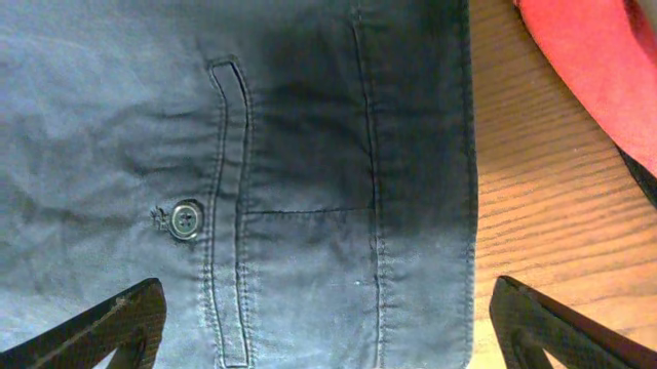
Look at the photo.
What's the sideways correction so the jaws line up with the buttoned back pocket @ 187,217? Measure in cm. Digits only. Count right as positive.

-7.6

